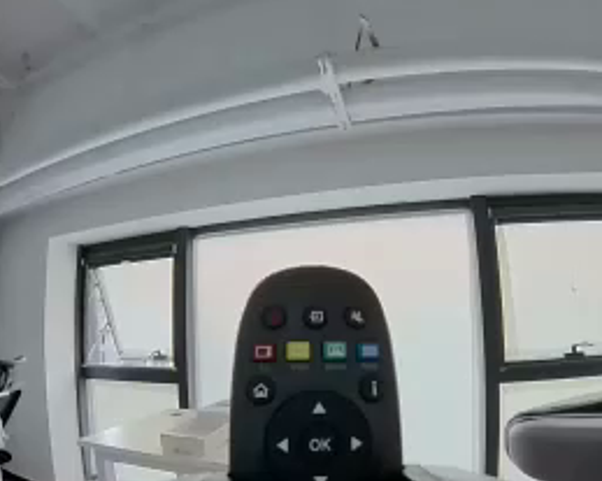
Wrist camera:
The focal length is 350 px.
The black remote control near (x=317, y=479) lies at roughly 0.09 m from the camera.
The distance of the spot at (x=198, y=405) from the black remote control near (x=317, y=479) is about 2.10 m.
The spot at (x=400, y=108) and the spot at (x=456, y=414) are 1.47 m apart.
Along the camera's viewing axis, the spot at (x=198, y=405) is 1.88 m out.
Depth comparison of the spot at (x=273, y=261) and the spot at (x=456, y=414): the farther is the spot at (x=273, y=261).
